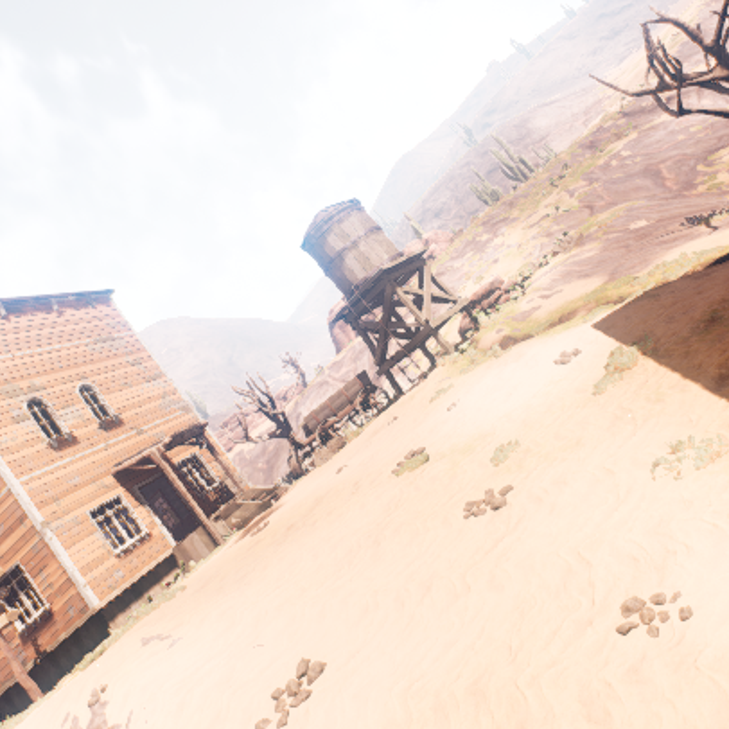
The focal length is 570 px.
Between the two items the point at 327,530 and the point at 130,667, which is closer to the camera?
the point at 130,667

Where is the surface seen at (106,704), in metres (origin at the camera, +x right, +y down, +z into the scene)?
(-3.60, 4.70, 9.02)

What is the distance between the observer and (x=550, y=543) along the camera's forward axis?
6.09m

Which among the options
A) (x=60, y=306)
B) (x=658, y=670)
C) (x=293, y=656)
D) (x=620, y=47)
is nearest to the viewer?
(x=658, y=670)

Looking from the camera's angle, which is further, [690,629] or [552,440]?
[552,440]

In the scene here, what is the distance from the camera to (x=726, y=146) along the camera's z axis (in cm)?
2375

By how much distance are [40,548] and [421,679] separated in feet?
48.1

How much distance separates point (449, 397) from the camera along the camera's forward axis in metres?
14.8

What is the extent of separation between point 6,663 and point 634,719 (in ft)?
63.1

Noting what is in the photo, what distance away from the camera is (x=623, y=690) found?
13.3 ft

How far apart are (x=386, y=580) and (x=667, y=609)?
394cm

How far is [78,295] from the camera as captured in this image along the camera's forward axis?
22.9 m

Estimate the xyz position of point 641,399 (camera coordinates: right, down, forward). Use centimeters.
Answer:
(367, 42, 754)

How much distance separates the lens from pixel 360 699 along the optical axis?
5.96 meters

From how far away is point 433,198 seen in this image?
68710 millimetres

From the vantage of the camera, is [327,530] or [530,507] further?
[327,530]

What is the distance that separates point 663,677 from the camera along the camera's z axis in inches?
154

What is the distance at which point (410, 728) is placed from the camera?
5.13 metres

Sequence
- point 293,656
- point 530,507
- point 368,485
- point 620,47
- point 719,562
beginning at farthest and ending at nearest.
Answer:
point 620,47, point 368,485, point 293,656, point 530,507, point 719,562

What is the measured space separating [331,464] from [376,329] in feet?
14.2

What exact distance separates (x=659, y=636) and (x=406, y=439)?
31.9 ft

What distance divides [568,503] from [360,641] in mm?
2759

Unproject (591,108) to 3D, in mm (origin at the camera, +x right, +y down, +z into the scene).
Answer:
(23621, -26625, 55532)
